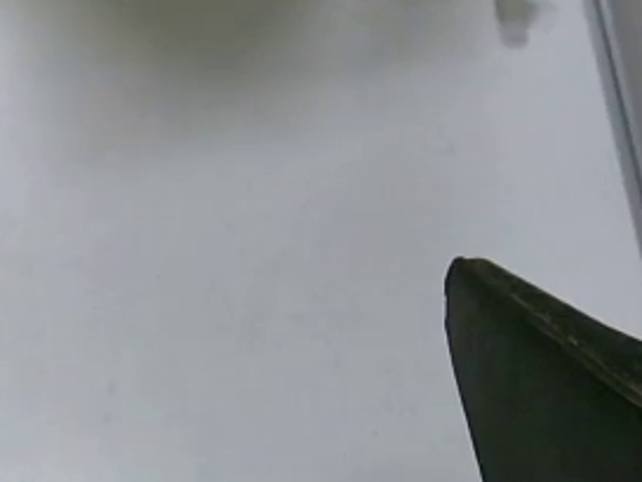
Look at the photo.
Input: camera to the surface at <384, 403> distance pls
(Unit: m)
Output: 0.530 meters.
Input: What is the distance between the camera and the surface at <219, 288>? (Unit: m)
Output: 0.463 meters.
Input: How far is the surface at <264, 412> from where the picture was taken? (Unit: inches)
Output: 18.7 inches.
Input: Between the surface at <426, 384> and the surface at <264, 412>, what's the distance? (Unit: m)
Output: 0.120 meters.
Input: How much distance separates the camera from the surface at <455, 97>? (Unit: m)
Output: 0.593 meters.
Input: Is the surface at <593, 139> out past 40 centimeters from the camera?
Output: Yes.
